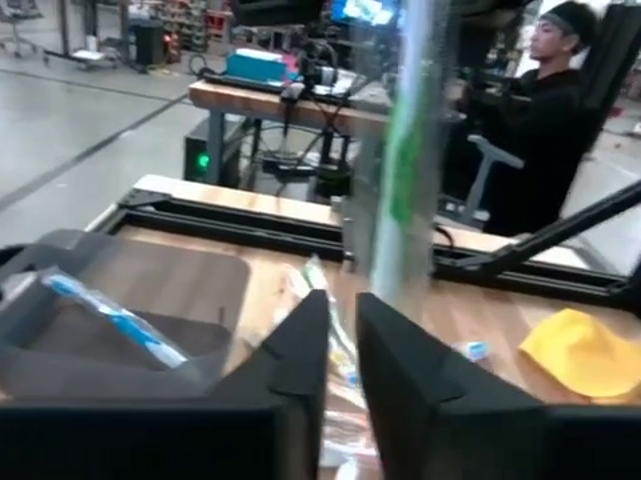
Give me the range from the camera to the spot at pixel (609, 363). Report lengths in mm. 471
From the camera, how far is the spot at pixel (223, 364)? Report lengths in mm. 331
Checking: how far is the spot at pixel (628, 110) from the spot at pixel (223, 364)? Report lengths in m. 5.378
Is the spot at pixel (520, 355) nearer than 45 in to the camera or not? Yes
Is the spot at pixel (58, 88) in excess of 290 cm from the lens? Yes
